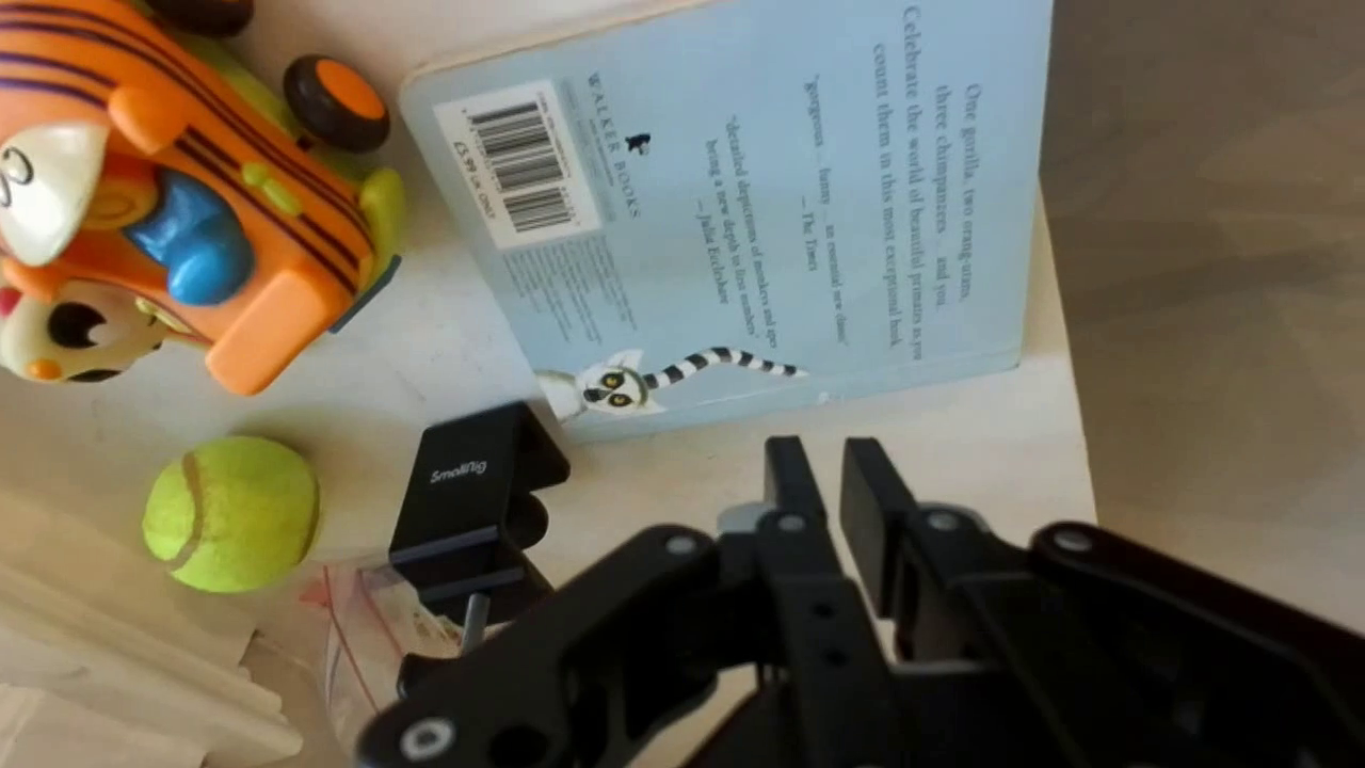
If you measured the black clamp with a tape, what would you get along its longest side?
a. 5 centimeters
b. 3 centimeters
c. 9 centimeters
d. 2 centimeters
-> c. 9 centimeters
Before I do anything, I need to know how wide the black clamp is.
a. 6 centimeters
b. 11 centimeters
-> a. 6 centimeters
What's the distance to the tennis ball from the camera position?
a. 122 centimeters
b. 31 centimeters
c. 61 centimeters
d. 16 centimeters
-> b. 31 centimeters
